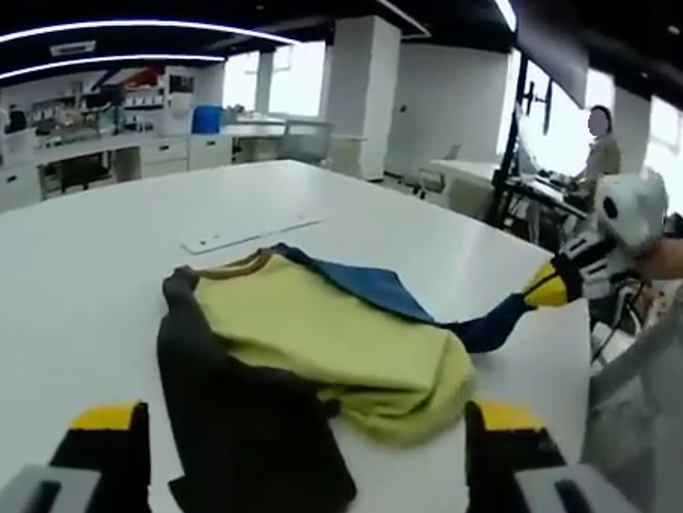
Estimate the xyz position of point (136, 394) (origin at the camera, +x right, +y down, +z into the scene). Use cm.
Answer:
(-17.8, 12.2, 21.8)

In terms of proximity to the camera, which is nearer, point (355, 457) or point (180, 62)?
point (355, 457)

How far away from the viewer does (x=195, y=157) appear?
2262mm

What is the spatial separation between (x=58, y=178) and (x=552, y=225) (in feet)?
13.748

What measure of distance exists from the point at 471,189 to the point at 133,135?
9.901 feet

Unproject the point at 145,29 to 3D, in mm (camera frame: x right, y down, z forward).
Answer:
(-3464, -4375, 3958)

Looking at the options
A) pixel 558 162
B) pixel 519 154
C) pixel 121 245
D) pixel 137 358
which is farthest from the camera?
pixel 558 162

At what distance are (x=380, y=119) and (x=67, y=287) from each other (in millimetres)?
4887

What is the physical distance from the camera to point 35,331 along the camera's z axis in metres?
0.234

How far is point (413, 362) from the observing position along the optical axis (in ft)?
0.846

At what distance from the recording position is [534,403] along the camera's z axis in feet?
0.916

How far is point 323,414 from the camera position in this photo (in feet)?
0.727

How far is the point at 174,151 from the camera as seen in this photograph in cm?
210.6

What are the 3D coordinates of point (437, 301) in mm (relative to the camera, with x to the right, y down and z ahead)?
(142, 63, 448)

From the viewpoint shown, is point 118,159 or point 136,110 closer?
point 118,159

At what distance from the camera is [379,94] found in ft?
14.239

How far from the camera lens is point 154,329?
0.298m

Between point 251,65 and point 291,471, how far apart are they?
299.47 inches

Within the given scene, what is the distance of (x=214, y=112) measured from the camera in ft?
7.936

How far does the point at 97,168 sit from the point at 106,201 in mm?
2638

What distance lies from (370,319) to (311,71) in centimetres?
623.0

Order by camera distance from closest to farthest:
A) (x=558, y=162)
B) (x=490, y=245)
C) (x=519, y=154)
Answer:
(x=490, y=245)
(x=519, y=154)
(x=558, y=162)

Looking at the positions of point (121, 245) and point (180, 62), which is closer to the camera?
point (121, 245)
